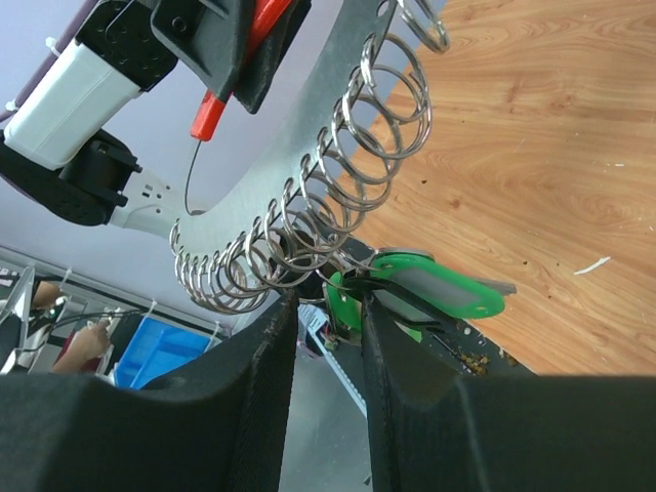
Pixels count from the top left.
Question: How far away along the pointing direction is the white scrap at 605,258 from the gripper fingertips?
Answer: 16.3 cm from the fingertips.

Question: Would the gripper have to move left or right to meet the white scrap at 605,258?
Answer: The white scrap at 605,258? right.

